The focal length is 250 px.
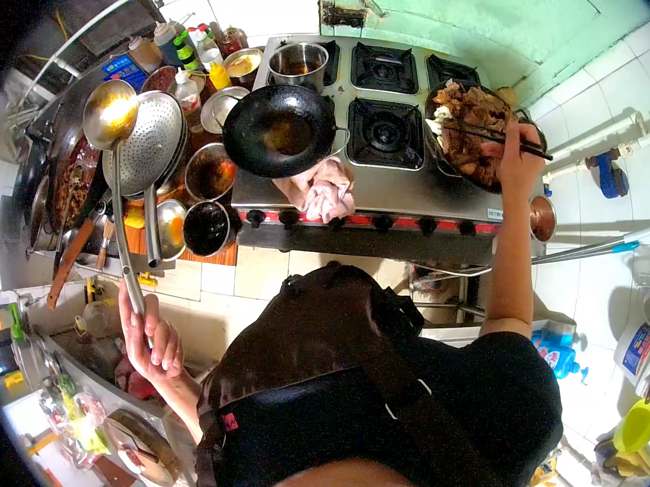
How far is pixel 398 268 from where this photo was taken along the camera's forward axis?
53.32 inches

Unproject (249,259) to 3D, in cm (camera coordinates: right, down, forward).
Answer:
(-44.2, 8.9, 140.2)

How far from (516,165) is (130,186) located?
0.796 metres

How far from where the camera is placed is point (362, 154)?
524 mm

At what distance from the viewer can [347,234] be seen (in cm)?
59.0

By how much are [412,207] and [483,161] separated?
0.194m

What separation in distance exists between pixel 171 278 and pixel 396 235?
4.834ft

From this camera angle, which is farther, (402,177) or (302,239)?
(302,239)

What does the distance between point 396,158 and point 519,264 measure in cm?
34.7

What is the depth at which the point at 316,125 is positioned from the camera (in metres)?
0.500

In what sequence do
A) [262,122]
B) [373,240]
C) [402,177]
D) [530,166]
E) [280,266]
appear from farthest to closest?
1. [280,266]
2. [373,240]
3. [402,177]
4. [262,122]
5. [530,166]

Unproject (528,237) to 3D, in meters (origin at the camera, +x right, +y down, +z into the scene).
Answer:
(0.292, -0.010, 0.272)

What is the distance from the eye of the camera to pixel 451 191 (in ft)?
1.687

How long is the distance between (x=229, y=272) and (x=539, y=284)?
5.303 feet

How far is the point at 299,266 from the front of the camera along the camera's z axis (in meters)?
1.421

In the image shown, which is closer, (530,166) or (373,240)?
(530,166)

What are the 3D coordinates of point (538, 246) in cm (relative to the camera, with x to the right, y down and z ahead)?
(71.9, 0.7, 61.3)

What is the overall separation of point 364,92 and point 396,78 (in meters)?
0.103

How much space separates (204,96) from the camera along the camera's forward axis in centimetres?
69.7

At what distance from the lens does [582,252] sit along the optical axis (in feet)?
1.680

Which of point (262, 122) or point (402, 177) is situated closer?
point (262, 122)

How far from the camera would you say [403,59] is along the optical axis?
0.526 metres

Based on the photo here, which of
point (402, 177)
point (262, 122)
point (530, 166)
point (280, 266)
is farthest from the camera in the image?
point (280, 266)
